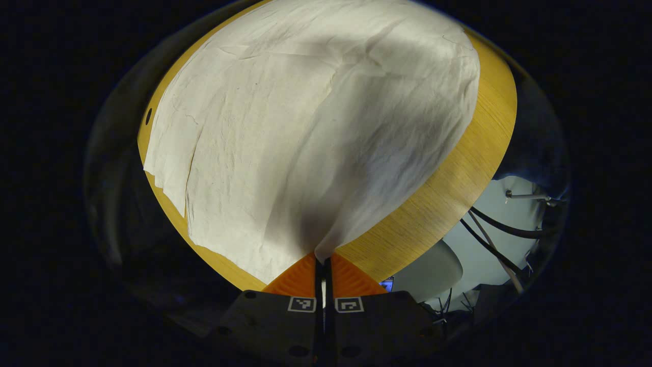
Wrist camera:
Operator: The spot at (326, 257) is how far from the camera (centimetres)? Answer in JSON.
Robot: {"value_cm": 12.5}
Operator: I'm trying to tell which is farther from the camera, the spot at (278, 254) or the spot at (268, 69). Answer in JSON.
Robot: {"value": "spot at (278, 254)"}
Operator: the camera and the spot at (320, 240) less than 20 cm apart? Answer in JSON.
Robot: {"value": true}
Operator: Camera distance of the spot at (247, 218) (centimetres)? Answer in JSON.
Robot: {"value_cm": 14.4}
